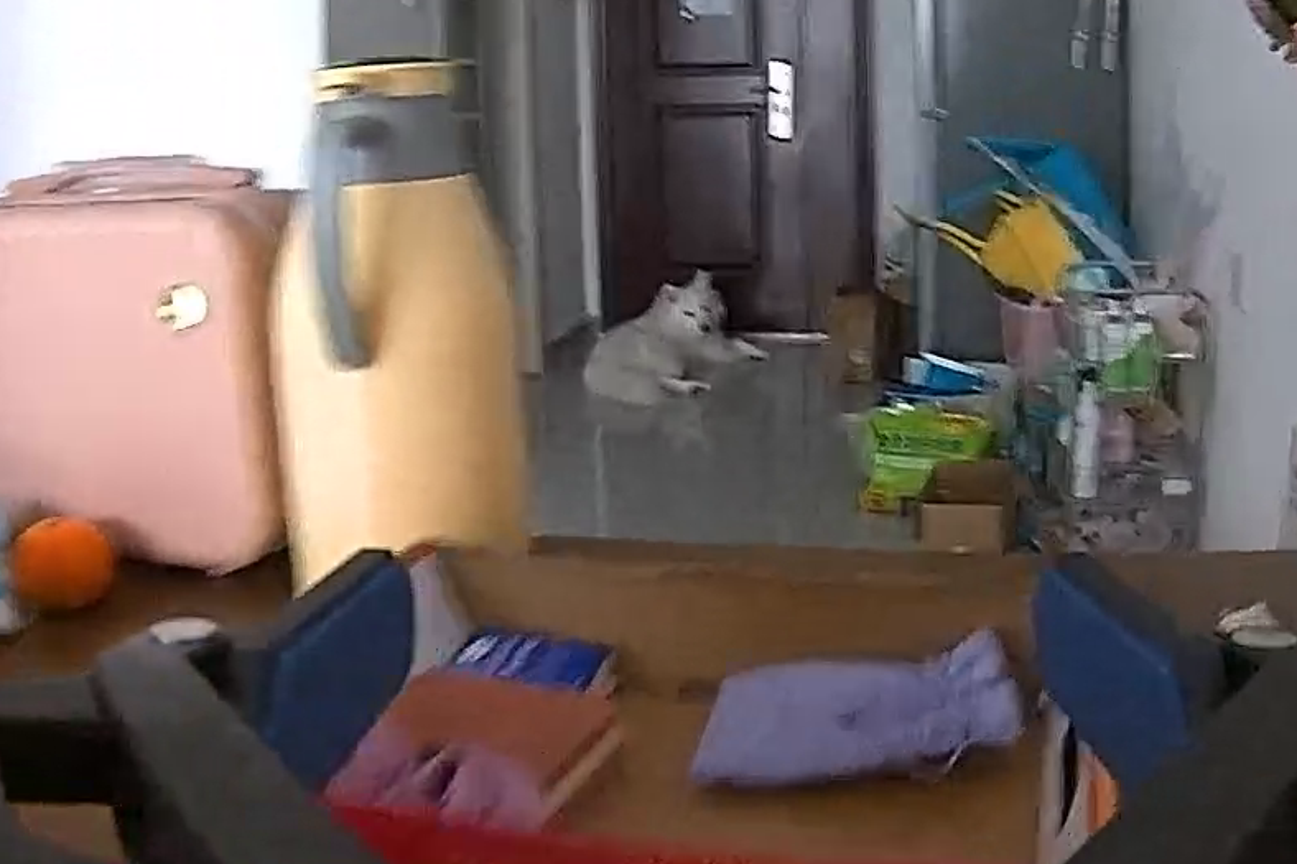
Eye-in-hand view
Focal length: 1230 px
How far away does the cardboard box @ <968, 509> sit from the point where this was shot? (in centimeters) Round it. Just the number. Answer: 227
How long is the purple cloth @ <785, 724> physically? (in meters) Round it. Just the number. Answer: 0.14
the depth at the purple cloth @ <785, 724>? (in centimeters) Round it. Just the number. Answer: 49
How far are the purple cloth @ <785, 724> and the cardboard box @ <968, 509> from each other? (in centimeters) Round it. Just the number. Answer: 184
